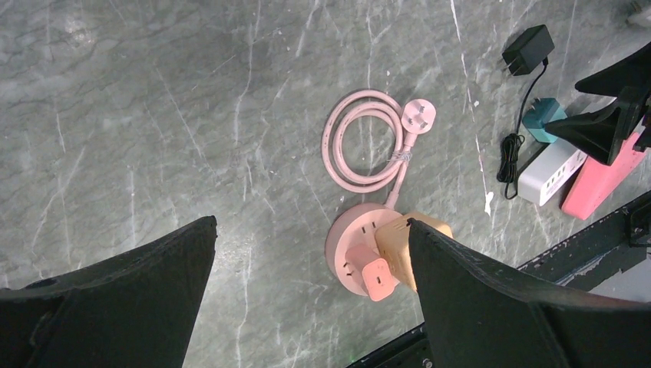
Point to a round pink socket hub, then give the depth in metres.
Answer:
(345, 248), 0.346 metres

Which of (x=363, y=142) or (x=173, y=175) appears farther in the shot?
(x=363, y=142)

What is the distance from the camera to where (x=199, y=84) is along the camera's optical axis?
0.298 m

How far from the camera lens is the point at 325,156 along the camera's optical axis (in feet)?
1.140

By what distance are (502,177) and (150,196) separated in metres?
0.418

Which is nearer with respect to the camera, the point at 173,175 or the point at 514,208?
the point at 173,175

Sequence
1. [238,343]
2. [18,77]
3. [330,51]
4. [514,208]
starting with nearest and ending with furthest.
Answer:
1. [18,77]
2. [330,51]
3. [238,343]
4. [514,208]

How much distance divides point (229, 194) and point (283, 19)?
175 millimetres

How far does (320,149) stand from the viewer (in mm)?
348

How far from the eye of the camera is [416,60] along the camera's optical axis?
366mm

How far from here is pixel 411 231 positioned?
0.144 metres

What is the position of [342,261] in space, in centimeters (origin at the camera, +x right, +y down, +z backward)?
(1.9, 8.0, -34.8)

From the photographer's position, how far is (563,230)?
50.5 cm

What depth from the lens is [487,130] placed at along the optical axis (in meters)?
0.418

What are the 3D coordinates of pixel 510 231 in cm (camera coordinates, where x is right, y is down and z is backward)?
(26.3, 6.4, -46.6)

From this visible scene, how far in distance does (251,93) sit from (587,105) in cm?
47.5

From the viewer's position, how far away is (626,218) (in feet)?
1.801

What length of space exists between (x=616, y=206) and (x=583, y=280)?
135mm
